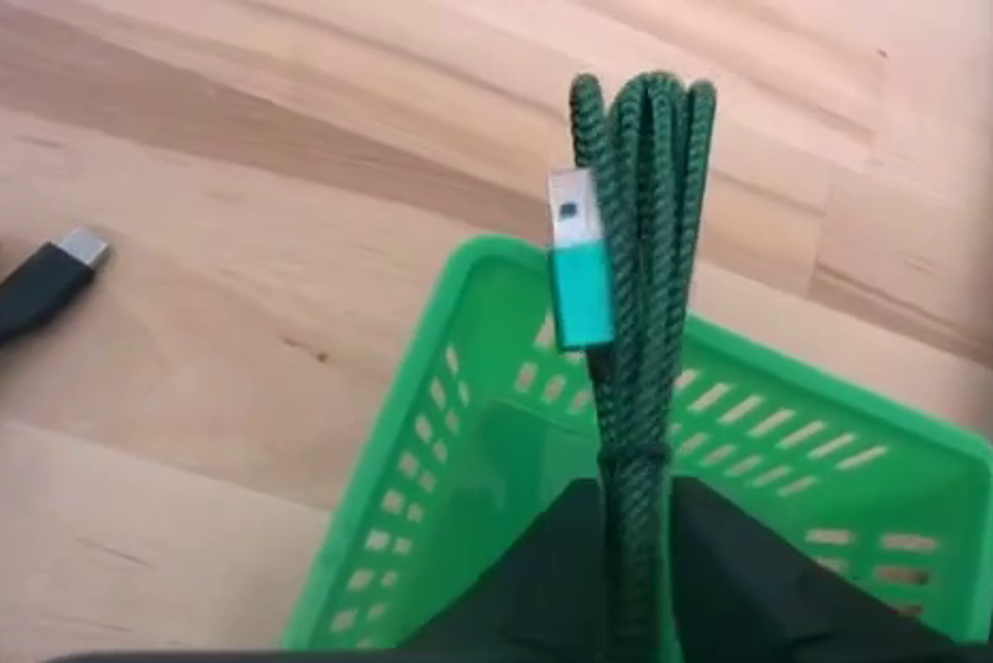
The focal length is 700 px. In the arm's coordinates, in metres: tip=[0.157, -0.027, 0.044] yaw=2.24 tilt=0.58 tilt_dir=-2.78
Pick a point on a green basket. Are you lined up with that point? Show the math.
Green basket: at (834, 502)
Going straight down, the gripper lands at: (564, 511)
Error right in the picture ≈ 0.057 m
Error up in the picture ≈ 0.002 m
Picture right, in the arm's axes = (cos(yaw), sin(yaw)) = (cos(2.24), sin(2.24)) = (-0.620, 0.784)
Picture up, in the arm's axes = (-sin(yaw), cos(yaw)) = (-0.784, -0.620)
Move = error right · picture right + error up · picture up = 0.057 · (-0.620, 0.784) + 0.002 · (-0.784, -0.620) = (-0.037, 0.043) m
Target = tip + move = (0.157, -0.027) + (-0.037, 0.043) = (0.120, 0.016) m
Distance to move = √((-0.037)² + 0.043²) = 0.057 m
Lined up (within 0.02 m)? 0.057 ≥ 0.02, so no
